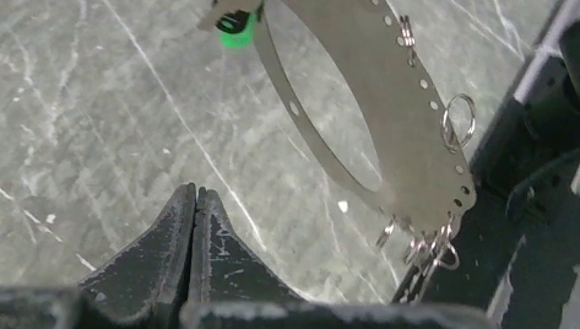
Does point <178, 16> or point <568, 41> sit farther from the camera?
Answer: point <178, 16>
Depth estimate for point <548, 217>, please. Report lengths in millimeters.
Answer: 502
Please tell me the depth of point <493, 214> as seen from the camera. Report lengths in millimeters.
Answer: 497
At what distance from the camera does point <218, 156> appear? Report lengths in millimeters.
Answer: 465
Depth of point <114, 34> from the viewer? Report lengths in millimeters.
Answer: 501
